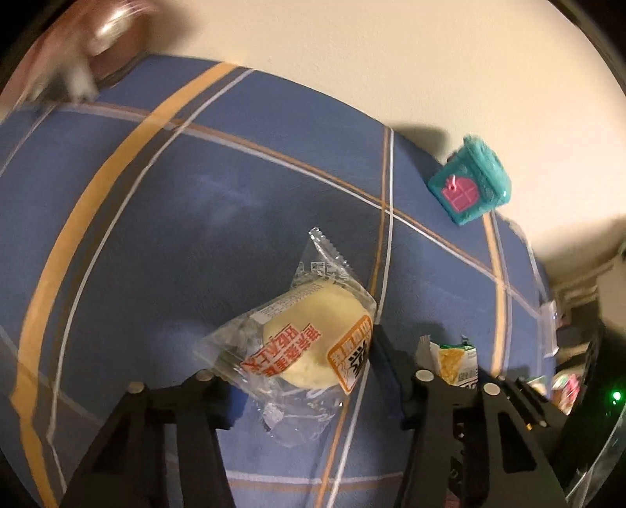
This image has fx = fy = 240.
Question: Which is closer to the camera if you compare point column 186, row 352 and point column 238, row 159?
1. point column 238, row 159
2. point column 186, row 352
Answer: 2

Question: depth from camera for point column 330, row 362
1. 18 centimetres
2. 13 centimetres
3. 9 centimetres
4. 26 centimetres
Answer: 3

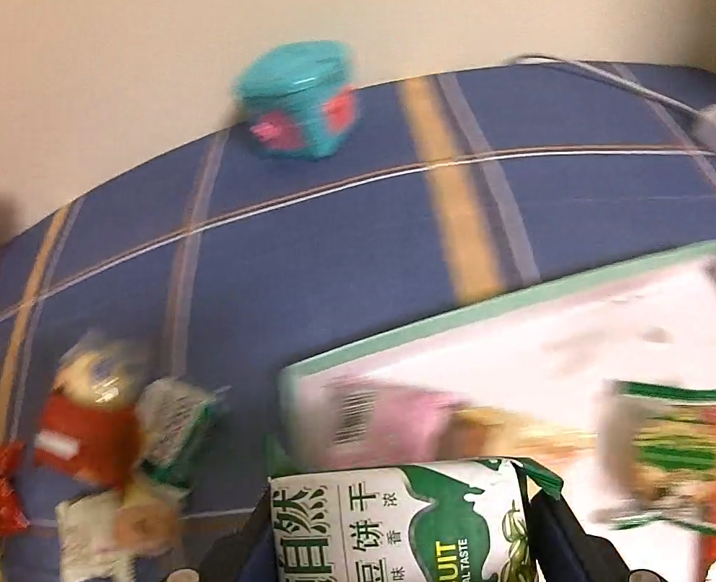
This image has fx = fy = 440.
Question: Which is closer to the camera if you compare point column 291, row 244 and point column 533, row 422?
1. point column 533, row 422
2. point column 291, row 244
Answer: 1

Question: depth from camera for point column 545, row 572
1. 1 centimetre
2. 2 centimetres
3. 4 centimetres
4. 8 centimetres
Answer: 4

